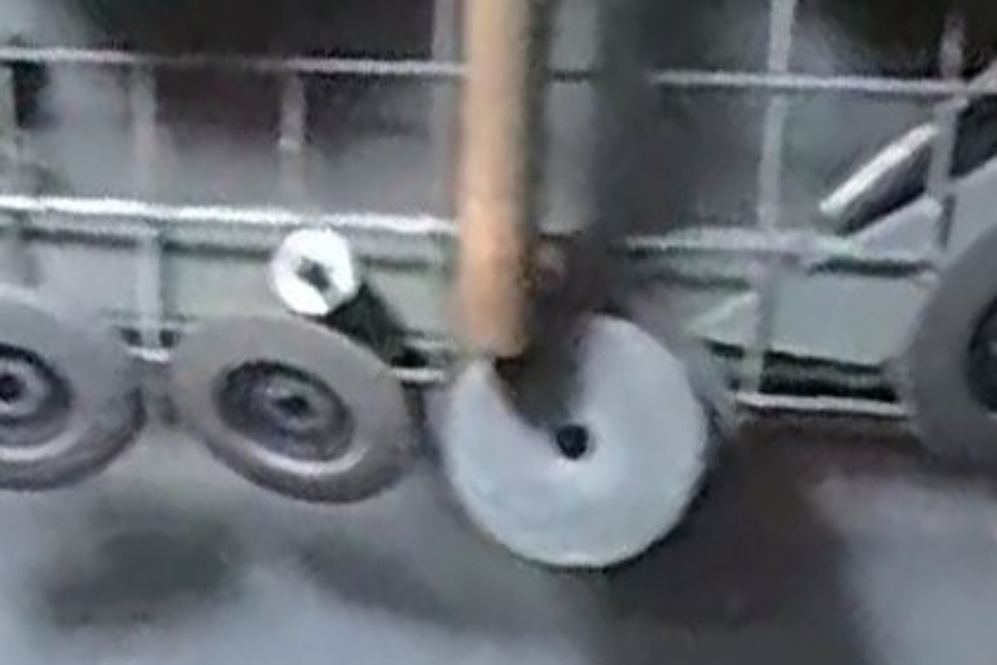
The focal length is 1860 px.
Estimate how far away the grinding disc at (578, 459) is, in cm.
67.8
